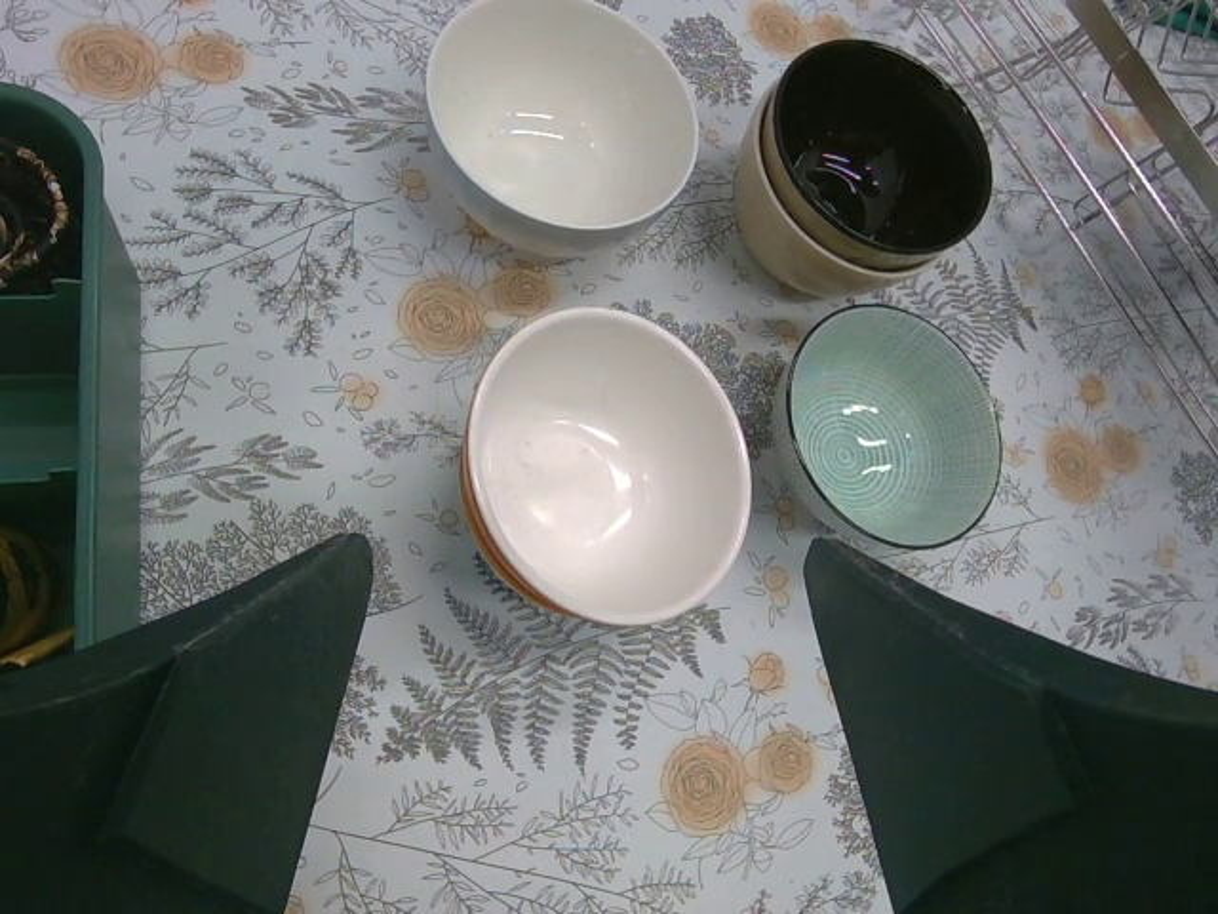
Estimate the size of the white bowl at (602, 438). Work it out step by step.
Real size ≈ 11.4 cm
Edges: (608, 311), (608, 623)
Size in the image = 623 - 311 = 312 px
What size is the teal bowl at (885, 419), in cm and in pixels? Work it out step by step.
Real size ≈ 10.8 cm
Edges: (887, 307), (887, 543)
Size in the image = 543 - 307 = 236 px
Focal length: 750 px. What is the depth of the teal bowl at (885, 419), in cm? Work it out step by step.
Distance = focal length · real size / size in the image = 750 · 10.8 / 236 = 34.3 cm
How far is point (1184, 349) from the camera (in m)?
0.483
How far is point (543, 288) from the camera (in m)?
0.358
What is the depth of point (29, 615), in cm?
23.7
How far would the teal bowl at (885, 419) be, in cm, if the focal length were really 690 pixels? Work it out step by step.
Distance = focal length · real size / size in the image = 690 · 10.8 / 236 = 31.6 cm
